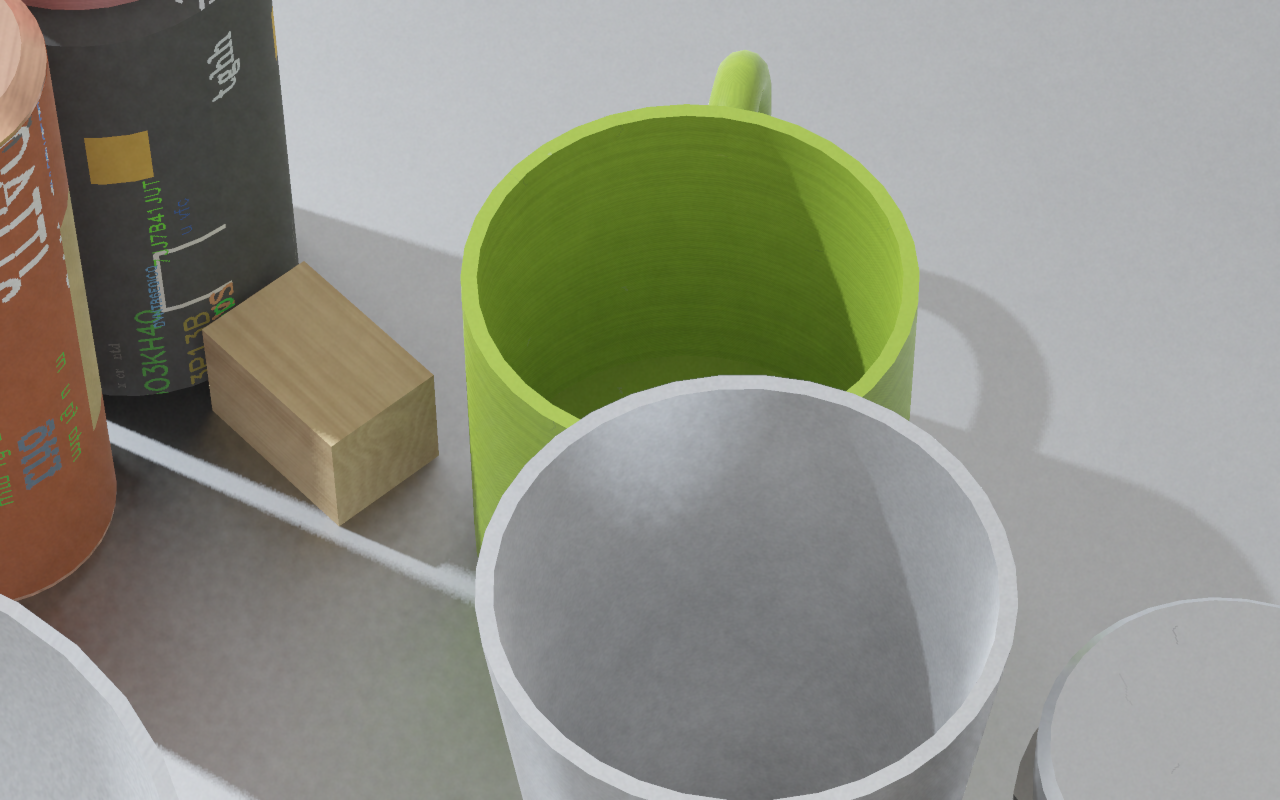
Could you work out the distance between the block at column 321, row 392 and the surface at column 713, row 720 in mm? Format: JSON
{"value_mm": 110}
Could you work out the distance between the surface at column 866, row 671 and the surface at column 996, row 645 in mm? Format: JSON
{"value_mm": 74}
Could you work out the distance between the surface at column 837, row 426 and the surface at column 1212, row 603 in mm? Format: JSON
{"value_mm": 72}
Could you work out the distance between the surface at column 1270, row 124 and the surface at column 740, row 271 in mm? Format: JSON
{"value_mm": 137}
How far away from the viewer does the block at column 321, row 392 sit in mm? Format: JSON
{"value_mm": 853}
Could you check which is nearer to the camera, the surface at column 740, row 271 or the surface at column 837, row 426? Format: JSON
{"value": "surface at column 837, row 426"}
camera to the surface at column 713, row 720 distance pls
Give it in mm. Format: JSON
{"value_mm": 801}
What's the camera depth reading for the surface at column 996, row 645 in mm? Format: JSON
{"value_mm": 707}
